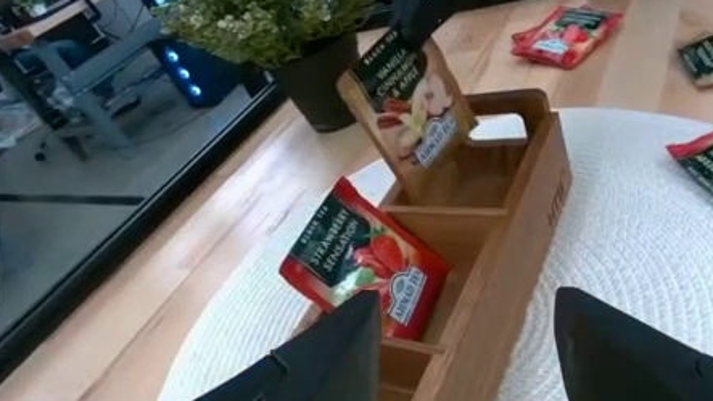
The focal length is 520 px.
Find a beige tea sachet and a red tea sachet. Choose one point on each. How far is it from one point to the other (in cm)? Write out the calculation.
Beige tea sachet: at (408, 99), depth ≈ 26.1 cm
Red tea sachet: at (367, 258), depth ≈ 24.8 cm
Gap across the image ≈ 8.1 cm
Depth gap = 26.1 - 24.8 = 1.3 cm
Total distance = sqrt(gap across the image^2 + depth gap^2) = sqrt(8.1^2 + 1.3^2) = 8.2 cm
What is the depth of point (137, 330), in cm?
38.2
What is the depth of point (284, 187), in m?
0.467
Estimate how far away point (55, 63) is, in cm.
321.4
